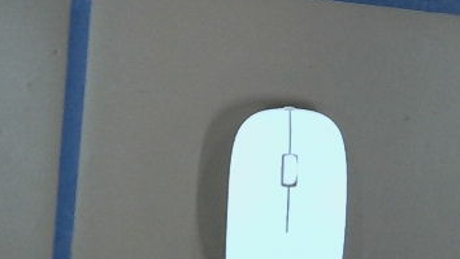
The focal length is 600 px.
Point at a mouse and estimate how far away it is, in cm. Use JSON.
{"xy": [289, 177], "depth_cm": 29.0}
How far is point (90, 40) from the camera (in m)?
0.298
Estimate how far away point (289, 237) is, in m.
0.296
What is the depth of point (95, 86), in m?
0.303
